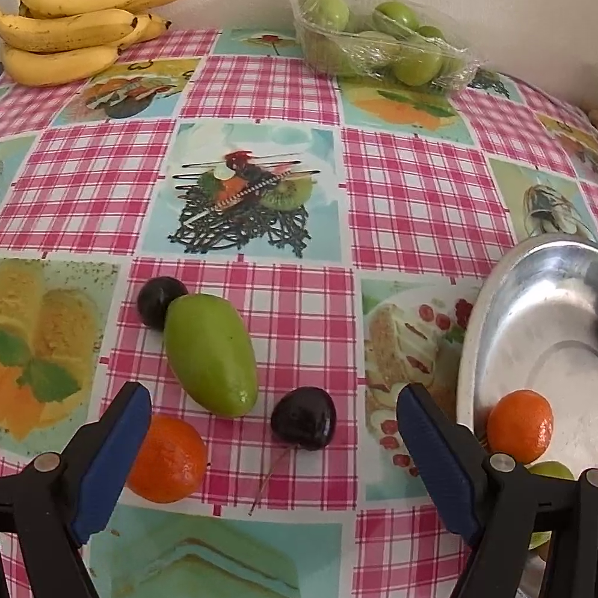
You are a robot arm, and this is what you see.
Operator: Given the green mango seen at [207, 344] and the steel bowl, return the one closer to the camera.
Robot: green mango
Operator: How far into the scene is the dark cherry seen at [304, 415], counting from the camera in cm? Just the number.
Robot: 14.3
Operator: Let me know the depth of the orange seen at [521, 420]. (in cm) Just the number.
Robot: 13.1
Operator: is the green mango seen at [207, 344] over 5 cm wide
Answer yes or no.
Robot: no
